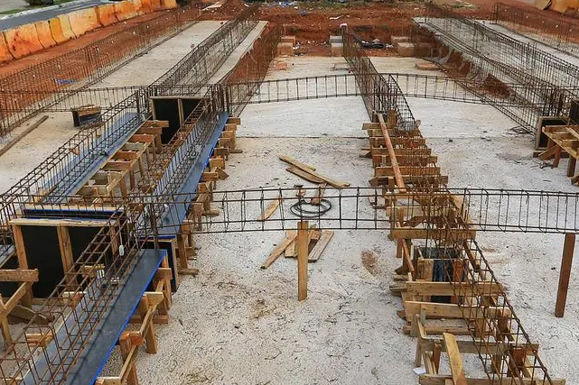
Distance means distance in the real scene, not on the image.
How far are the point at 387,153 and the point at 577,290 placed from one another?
427 cm

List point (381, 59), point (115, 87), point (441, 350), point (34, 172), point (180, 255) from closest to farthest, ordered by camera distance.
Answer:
point (441, 350)
point (180, 255)
point (34, 172)
point (115, 87)
point (381, 59)

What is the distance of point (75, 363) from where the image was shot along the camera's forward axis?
5.75m

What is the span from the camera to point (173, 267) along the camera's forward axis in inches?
313

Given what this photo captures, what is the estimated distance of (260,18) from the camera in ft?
112

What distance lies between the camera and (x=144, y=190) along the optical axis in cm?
939

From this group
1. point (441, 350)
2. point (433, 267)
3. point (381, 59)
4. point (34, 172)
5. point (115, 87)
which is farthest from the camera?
point (381, 59)

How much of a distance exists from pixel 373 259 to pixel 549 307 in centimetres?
239

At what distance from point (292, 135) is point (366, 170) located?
2717 mm

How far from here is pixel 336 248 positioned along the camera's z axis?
913 cm

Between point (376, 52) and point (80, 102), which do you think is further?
point (376, 52)

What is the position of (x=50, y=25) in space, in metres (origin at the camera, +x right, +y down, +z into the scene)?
(-10.47, -7.27, 27.52)

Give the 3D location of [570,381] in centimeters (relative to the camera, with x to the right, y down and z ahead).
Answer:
(291, 197, 633)

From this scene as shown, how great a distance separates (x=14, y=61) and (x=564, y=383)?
23.8 m

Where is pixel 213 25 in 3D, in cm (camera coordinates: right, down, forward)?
(-402, -881, 3332)

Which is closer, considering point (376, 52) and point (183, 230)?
point (183, 230)

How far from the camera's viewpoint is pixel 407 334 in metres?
7.09

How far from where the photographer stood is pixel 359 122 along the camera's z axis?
15306 millimetres

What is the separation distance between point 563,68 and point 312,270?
44.3 ft

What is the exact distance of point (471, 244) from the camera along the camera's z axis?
8.71 meters

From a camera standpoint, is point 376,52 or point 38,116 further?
point 376,52

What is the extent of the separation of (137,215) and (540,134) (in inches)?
341

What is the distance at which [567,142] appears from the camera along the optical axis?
11825mm
